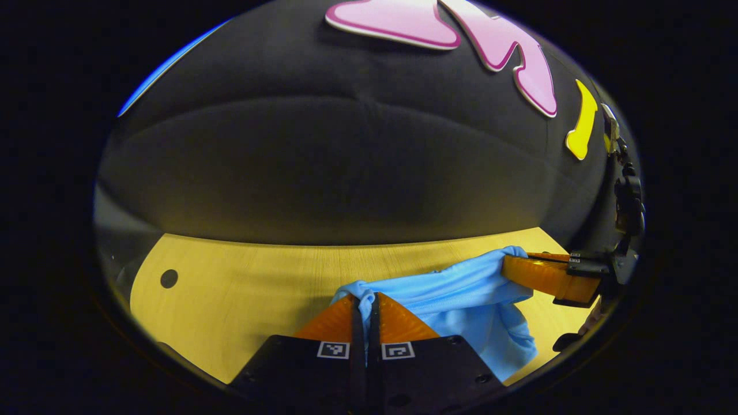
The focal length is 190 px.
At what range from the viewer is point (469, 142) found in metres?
0.165

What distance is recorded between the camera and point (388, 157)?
0.551 feet

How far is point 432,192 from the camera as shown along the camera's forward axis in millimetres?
214

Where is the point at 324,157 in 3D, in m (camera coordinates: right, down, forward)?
(-0.043, -0.055, 0.158)

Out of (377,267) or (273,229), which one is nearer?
(273,229)

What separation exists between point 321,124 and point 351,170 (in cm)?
6.0

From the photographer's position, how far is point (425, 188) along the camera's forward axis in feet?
0.678

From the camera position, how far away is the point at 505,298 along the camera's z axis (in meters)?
0.156

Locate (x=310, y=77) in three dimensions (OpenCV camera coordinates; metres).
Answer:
(-0.046, -0.112, 0.097)

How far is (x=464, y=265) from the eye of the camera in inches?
6.91

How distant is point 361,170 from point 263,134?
10.1 centimetres

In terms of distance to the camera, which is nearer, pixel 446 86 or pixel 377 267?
pixel 446 86

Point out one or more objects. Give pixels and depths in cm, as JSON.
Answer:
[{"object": "wooden table", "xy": [242, 288], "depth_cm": 19.4}]

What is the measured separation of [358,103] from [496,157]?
0.572 feet

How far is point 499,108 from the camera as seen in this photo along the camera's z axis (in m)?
0.133

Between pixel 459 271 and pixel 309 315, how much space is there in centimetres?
18.8

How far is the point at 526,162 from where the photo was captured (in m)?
0.196

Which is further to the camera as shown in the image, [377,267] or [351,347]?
[377,267]
